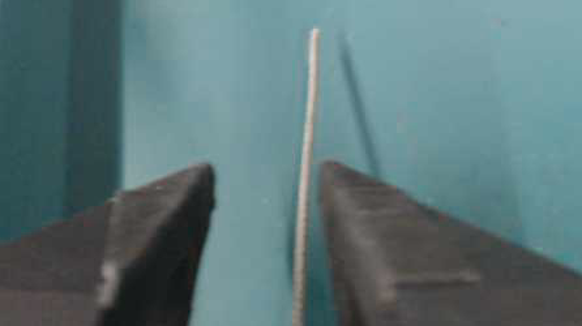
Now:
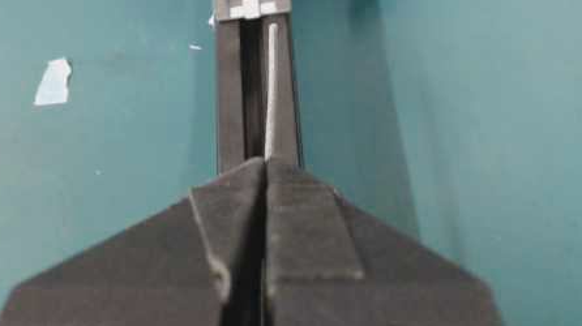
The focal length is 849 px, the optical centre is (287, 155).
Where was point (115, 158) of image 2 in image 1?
out of view
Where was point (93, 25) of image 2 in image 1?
out of view
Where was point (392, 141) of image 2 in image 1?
[109, 96]
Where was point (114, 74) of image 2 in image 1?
out of view
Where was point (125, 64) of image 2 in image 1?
out of view
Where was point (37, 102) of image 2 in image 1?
out of view
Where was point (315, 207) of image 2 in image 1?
on the gripper
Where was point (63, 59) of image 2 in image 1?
out of view
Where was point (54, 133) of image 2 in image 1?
out of view
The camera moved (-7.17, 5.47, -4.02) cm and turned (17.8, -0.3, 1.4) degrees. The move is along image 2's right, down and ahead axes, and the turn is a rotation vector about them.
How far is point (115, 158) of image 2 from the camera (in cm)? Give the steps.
In image 1: out of view, so can't triangulate
Estimated depth ≈ 25.0 cm
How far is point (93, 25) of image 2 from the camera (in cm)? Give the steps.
In image 1: out of view, so can't triangulate
Estimated depth ≈ 28.2 cm
